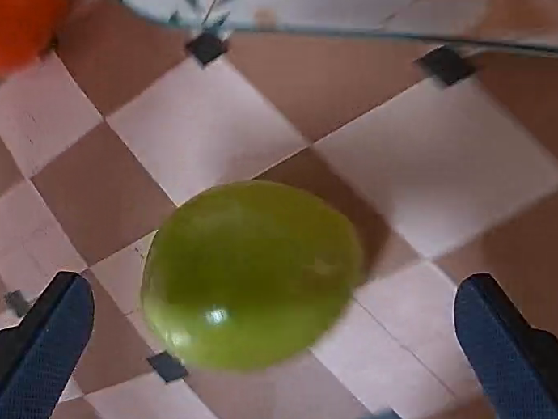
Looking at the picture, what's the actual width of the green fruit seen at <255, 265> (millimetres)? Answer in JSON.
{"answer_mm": 56}
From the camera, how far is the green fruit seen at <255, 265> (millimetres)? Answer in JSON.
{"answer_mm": 117}
